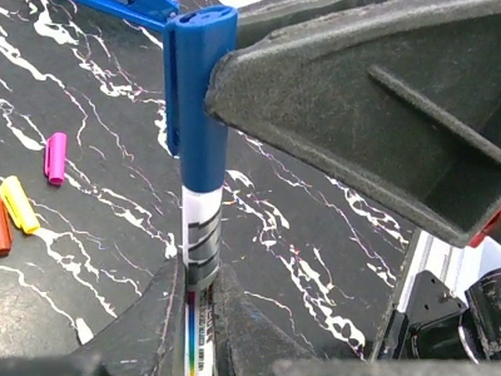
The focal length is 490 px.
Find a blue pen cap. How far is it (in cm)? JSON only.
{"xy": [198, 38], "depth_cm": 9.4}
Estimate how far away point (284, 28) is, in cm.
10.0
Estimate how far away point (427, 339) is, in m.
0.438
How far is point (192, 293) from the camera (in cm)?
13.7
